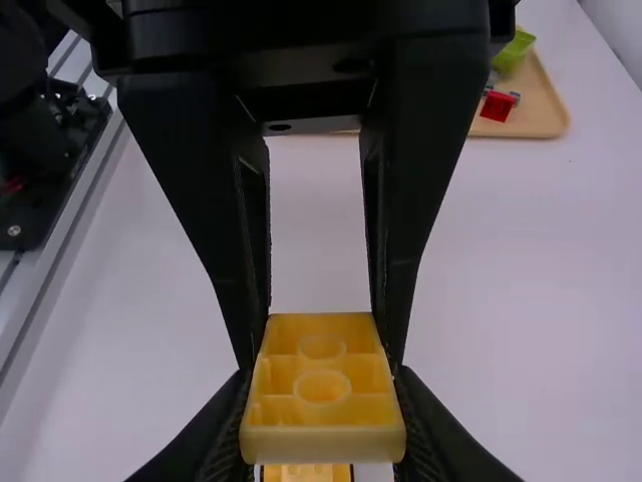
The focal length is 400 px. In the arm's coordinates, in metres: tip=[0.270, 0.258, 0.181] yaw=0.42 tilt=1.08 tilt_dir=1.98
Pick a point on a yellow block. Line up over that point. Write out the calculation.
Yellow block: at (322, 401)
Going straight down, the gripper lands at: (325, 390)
Gap right in the image ≈ -0.001 m
Gap up in the image ≈ -0.004 m
Image right, in the arm's axes = (cos(yaw), sin(yaw)) = (cos(0.42), sin(0.42)) = (0.913, 0.408)
Image up, in the arm's axes = (-sin(yaw), cos(yaw)) = (-0.408, 0.913)
Move = gap right × image right + gap up × image up = -0.001 × (0.913, 0.408) + (-0.004) × (-0.408, 0.913) = (0.001, -0.004) m
New position = tip + move = (0.270, 0.258) + (0.001, -0.004) = (0.271, 0.254) m
Distance to move = √(0.001² + (-0.004)²) = 0.004 m
Already lined up (within 0.02 m)? 0.004 < 0.02, so yes
